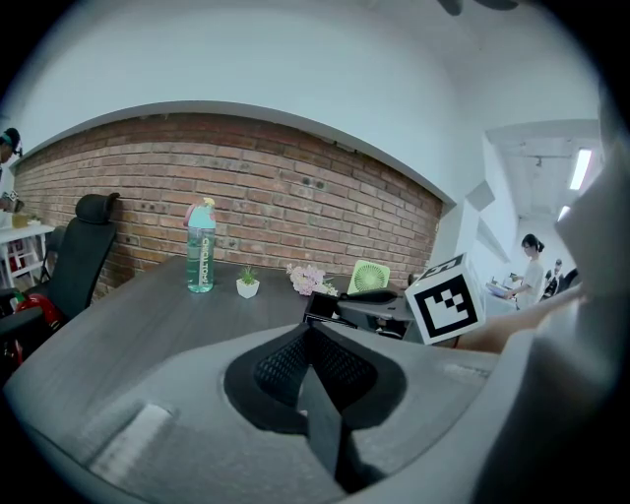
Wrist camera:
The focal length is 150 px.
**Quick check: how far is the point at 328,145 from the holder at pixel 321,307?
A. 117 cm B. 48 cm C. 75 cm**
C

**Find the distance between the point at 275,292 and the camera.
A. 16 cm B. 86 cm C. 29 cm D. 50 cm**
D

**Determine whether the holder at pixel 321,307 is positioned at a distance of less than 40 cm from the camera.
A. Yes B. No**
A

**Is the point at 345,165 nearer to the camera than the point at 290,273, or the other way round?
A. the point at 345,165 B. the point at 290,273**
B

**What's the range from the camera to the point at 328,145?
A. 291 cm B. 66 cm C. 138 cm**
B

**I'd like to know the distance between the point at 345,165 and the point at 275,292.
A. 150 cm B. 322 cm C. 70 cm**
C

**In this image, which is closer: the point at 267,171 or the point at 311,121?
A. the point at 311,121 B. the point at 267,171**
A

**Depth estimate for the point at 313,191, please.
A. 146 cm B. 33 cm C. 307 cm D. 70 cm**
D

